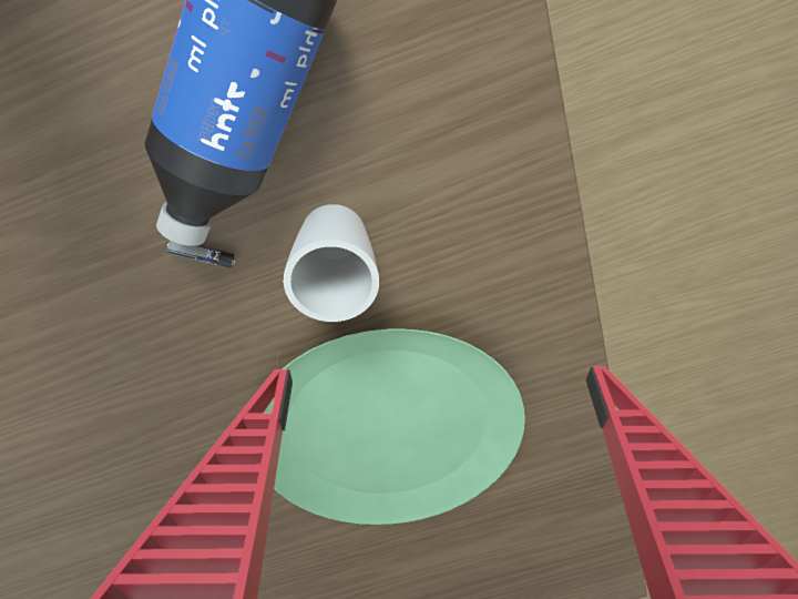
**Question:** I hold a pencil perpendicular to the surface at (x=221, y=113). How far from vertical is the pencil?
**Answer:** 3 degrees.

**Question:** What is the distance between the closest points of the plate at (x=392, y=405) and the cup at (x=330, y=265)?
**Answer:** 0.05m.

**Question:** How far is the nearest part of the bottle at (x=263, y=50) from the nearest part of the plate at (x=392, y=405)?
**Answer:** 0.12m.

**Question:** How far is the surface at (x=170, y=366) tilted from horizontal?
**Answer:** 0 degrees.

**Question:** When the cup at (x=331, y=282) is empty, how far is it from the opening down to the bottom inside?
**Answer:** 0.06m.

